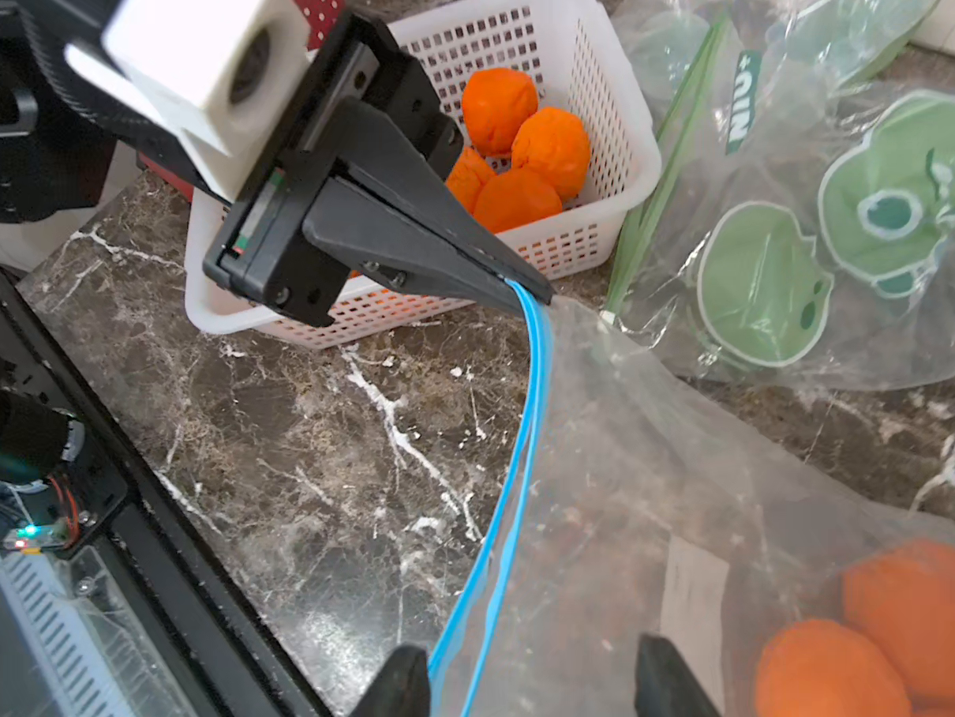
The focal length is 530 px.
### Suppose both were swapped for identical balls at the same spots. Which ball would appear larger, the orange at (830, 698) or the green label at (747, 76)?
the orange

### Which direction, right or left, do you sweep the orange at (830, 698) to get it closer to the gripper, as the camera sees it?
left

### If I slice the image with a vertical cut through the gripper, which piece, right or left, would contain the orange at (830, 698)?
right

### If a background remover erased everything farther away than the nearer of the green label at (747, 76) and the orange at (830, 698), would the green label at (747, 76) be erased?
yes

